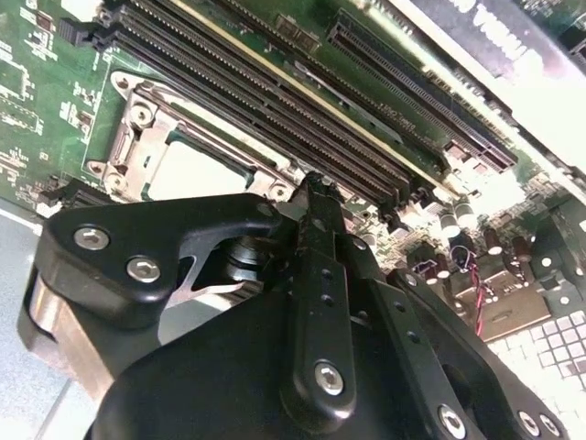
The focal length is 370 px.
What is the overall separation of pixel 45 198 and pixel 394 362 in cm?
18.4

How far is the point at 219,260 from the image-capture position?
0.11m

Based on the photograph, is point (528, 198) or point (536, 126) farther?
point (528, 198)

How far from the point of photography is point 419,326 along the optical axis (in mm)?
86

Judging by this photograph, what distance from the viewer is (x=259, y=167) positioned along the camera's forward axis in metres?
0.17

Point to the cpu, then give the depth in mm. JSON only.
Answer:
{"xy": [198, 170], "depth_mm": 167}

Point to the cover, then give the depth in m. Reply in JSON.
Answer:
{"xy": [138, 156], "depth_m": 0.167}

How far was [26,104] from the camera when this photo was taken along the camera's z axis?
164 millimetres

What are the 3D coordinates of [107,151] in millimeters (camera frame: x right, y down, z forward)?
(-90, -33, 177)

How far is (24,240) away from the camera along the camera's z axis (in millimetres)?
208

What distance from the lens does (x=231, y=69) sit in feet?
0.46

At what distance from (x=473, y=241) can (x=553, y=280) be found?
1.49 inches

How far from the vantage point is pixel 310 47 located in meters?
0.13

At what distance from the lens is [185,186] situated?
0.574 feet

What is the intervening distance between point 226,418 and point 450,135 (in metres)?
0.13

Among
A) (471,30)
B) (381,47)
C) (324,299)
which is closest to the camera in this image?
(471,30)

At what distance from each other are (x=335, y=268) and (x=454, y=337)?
0.04 meters

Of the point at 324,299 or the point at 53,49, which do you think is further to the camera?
the point at 53,49

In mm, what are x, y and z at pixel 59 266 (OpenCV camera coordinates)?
(-42, 9, 65)
